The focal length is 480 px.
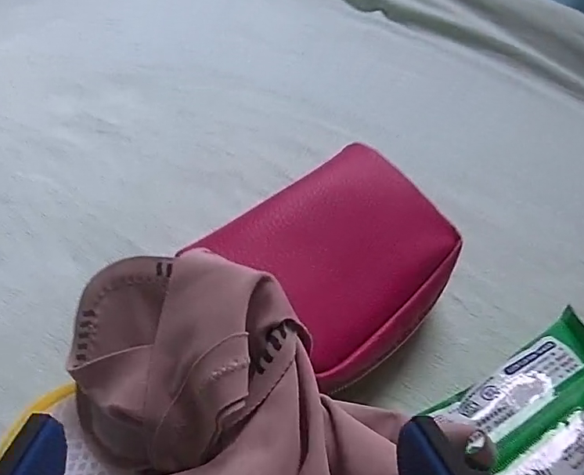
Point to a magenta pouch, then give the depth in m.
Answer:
[344, 245], 0.149 m

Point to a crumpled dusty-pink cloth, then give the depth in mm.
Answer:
(228,418), 99 mm

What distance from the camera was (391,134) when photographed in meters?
0.252

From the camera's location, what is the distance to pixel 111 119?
0.245m

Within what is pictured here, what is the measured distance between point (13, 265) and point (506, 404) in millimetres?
192

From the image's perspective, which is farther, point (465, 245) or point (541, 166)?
point (541, 166)

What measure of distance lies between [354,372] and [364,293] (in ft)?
0.077

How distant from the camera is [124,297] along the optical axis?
11.9cm

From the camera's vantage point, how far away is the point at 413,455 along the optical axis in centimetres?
9.5

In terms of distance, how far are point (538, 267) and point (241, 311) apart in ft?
0.508

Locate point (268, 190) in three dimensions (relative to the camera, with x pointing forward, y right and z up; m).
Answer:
(0.214, -0.010, 0.021)

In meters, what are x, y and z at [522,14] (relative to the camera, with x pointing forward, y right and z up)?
(0.371, 0.215, 0.207)

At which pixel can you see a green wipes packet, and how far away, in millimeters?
[563,418], 126 millimeters

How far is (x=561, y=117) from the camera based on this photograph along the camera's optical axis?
29.5 centimetres

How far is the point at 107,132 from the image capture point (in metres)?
0.238

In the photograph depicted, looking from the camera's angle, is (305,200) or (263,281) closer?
(263,281)

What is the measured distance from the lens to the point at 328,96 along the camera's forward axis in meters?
0.271

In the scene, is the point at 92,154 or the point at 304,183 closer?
the point at 304,183

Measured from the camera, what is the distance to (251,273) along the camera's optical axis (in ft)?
0.365

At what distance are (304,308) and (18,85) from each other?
0.852 ft
